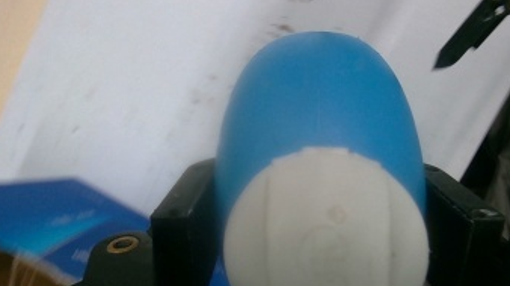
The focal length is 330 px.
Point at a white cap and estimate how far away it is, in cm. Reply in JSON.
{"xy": [326, 241], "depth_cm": 5.6}
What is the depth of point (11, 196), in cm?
28.4
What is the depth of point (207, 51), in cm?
36.4
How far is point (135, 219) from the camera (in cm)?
35.5
